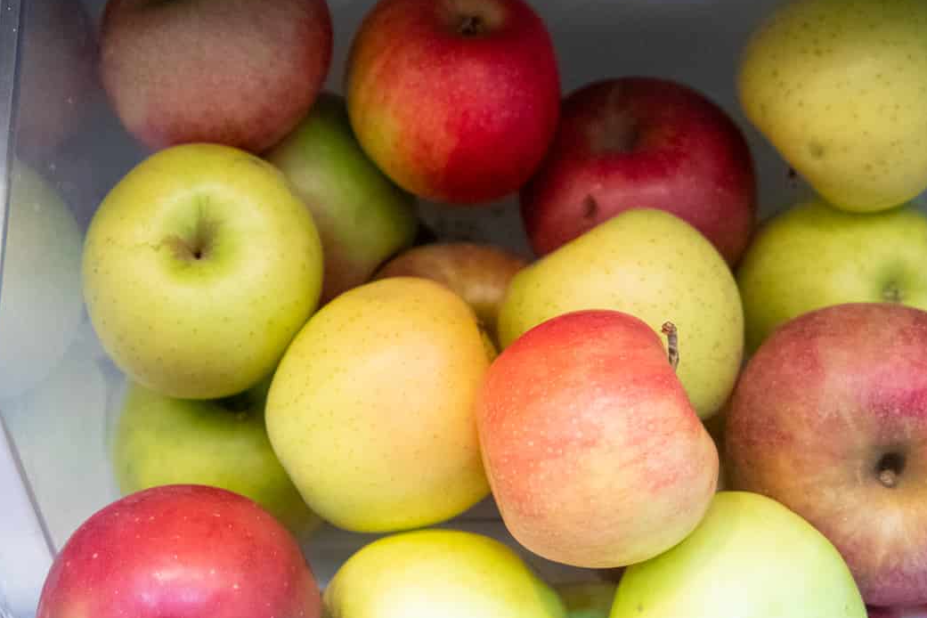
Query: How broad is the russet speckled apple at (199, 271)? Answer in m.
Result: About 0.072 metres across.
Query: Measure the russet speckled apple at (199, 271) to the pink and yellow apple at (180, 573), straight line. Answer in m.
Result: They're about 0.104 metres apart.
